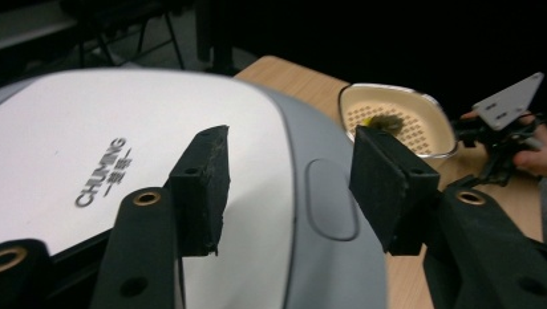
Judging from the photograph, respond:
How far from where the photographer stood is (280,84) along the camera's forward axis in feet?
2.12

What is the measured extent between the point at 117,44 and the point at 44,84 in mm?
2120

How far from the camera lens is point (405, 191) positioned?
0.247 feet

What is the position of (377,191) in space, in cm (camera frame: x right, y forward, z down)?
(3.2, 9.0, 1.2)

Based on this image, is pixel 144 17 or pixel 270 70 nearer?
pixel 270 70

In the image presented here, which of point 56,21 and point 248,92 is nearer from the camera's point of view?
point 248,92

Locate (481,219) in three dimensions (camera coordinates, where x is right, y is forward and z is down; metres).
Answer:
(0.047, 0.064, 0.015)

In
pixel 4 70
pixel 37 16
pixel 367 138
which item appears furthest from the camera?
pixel 4 70

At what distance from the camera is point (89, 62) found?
1802 millimetres

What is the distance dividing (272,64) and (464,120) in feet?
1.40

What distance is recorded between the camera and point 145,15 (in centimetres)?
161.8

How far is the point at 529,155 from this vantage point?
40.3 centimetres

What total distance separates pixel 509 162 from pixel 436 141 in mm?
140

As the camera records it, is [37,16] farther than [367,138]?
Yes

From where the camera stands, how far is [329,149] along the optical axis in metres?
0.15

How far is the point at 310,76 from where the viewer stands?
67.7 centimetres

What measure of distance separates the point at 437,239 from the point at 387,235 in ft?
0.05

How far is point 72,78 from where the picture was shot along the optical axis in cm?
16.4

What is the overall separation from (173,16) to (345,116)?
7.801 feet

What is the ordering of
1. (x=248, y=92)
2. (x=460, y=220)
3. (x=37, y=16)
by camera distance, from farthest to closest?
(x=37, y=16) → (x=248, y=92) → (x=460, y=220)

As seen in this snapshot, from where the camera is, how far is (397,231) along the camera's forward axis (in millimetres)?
80

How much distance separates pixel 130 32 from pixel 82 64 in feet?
1.33

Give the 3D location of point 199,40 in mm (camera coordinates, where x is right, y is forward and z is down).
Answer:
(-412, 1607, -637)
